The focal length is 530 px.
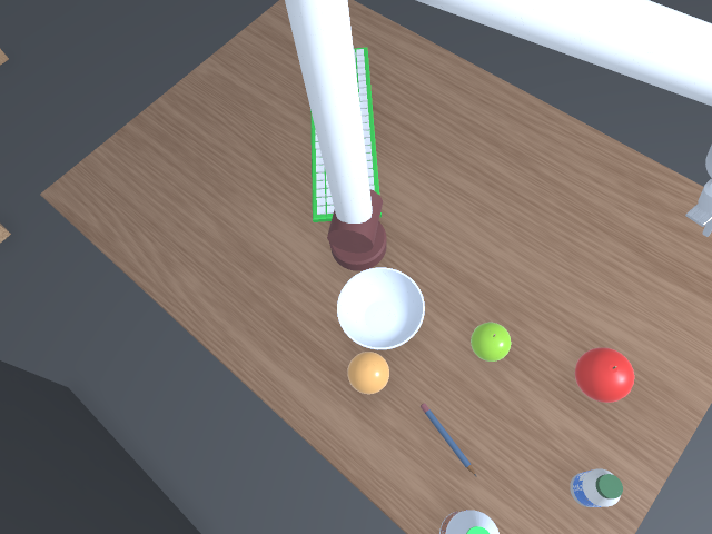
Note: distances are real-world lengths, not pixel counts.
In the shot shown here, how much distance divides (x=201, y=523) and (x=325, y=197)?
92.8cm

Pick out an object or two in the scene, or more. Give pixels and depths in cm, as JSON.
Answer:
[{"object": "ball", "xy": [368, 373], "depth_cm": 80.7}, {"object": "bottle", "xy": [596, 488], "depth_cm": 70.1}, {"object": "pen", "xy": [447, 438], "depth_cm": 81.2}, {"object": "bowl", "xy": [381, 308], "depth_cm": 91.7}]

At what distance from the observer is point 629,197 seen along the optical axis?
98.3 centimetres

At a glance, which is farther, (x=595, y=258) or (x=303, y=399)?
(x=595, y=258)

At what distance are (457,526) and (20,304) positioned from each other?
156.6 cm

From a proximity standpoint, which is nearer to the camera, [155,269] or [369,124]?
[155,269]

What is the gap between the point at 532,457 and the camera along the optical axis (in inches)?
31.57

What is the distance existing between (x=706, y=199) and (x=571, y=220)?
376 mm

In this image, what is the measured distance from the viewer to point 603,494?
2.255 feet

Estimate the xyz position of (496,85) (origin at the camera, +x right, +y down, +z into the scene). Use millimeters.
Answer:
(299, -386, 1120)

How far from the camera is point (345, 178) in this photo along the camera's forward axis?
28.74 inches

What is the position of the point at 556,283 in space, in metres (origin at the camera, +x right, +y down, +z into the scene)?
(0.350, 0.028, 0.920)

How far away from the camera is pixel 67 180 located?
3.562ft

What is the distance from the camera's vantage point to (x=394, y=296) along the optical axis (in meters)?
0.921

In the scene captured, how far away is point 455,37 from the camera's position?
6.665ft

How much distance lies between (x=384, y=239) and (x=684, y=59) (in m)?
0.556

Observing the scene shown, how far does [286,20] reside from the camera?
1246mm

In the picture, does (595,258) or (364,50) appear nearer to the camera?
(595,258)
